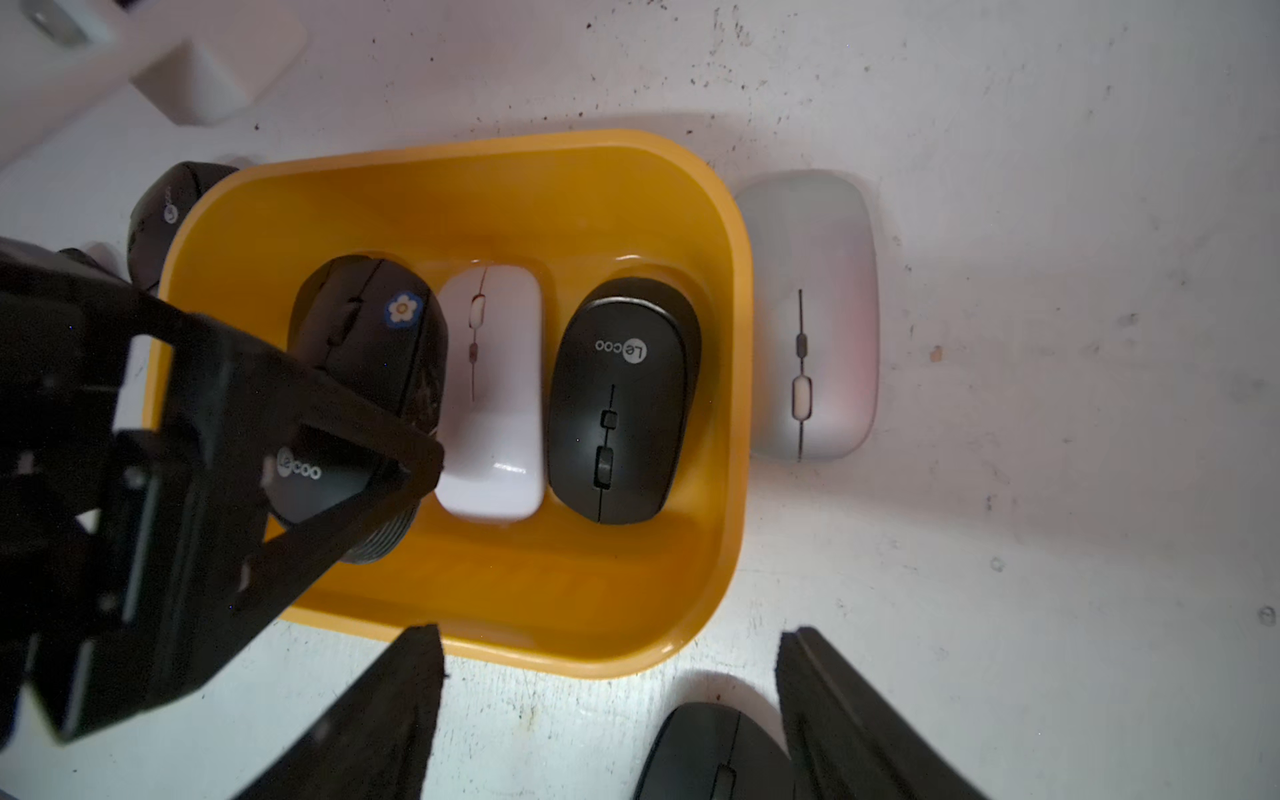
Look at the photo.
The black mouse near (624, 376): how wide?
5.8 centimeters.

